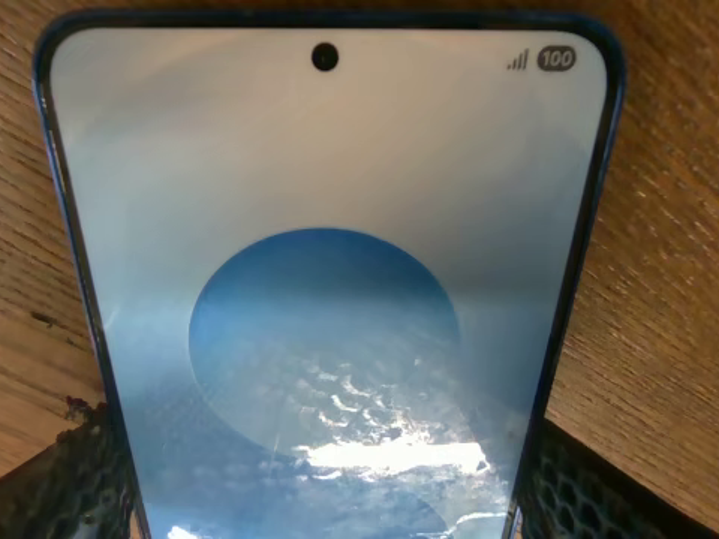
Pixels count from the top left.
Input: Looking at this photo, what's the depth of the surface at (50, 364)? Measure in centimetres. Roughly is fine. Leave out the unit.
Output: 9
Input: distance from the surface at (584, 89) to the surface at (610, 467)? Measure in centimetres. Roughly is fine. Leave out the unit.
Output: 6
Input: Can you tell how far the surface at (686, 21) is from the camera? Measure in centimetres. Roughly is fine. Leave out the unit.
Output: 8
